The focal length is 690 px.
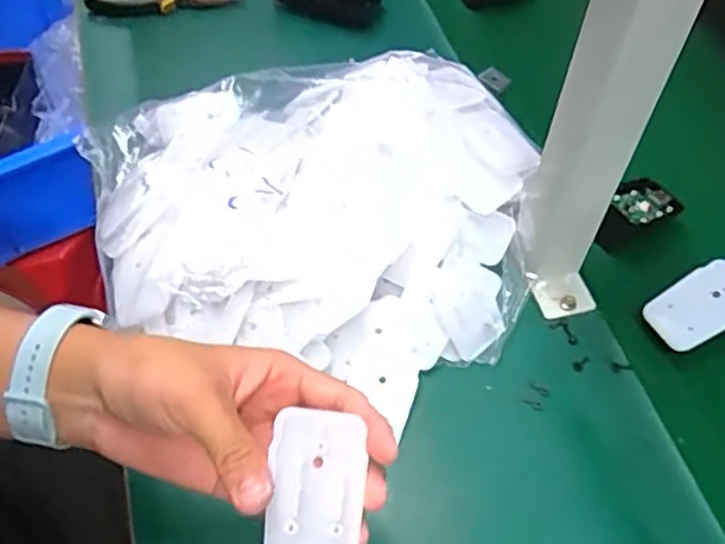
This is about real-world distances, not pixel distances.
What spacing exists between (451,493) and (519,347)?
0.12 m

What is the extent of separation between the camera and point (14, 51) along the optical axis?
3.233ft

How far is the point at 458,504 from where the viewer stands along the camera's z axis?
0.42 m

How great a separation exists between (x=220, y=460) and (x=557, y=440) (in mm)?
244

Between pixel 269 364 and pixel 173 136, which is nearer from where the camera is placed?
pixel 269 364

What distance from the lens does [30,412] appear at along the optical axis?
1.087ft

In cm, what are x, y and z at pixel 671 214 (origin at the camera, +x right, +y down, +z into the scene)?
(24.4, -4.4, 56.0)

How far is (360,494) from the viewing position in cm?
30.1

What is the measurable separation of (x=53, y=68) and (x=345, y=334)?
696 mm

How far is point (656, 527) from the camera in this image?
0.41 metres

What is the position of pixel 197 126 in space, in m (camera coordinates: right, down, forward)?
(-0.143, -0.125, 0.608)

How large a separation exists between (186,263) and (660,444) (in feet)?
1.11

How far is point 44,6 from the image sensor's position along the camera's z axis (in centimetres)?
102.9

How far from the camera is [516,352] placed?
1.585 feet

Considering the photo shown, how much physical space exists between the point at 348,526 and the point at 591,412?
22.6 centimetres

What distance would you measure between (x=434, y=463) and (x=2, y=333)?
0.26 meters

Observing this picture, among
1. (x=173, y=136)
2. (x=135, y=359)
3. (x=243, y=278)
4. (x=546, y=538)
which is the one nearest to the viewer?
(x=135, y=359)

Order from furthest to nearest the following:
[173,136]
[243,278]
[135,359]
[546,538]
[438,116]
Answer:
[173,136]
[438,116]
[243,278]
[546,538]
[135,359]

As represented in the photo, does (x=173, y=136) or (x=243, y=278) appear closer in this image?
(x=243, y=278)

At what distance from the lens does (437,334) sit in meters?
0.47

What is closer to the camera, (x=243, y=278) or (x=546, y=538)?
(x=546, y=538)

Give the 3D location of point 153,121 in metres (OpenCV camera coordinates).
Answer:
(-0.184, -0.131, 0.616)

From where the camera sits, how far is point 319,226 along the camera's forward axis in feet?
1.64
